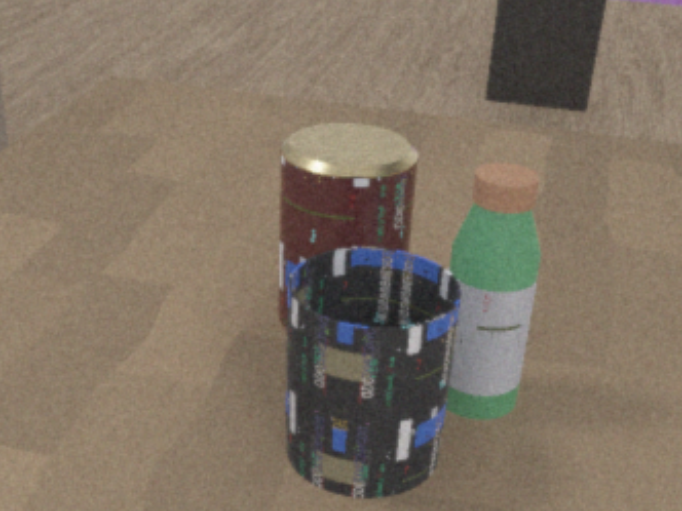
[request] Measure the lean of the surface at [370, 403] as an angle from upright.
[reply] 0°
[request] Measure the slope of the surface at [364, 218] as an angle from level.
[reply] 90°
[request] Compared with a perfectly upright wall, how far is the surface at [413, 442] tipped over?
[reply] 1°
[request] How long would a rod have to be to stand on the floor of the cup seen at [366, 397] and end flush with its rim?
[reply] 9cm
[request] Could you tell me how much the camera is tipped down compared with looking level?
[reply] 26°
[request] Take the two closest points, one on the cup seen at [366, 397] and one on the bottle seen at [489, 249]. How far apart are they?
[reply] 2cm
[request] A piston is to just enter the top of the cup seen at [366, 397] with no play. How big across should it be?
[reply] 7cm
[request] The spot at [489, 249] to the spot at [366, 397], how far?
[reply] 10cm
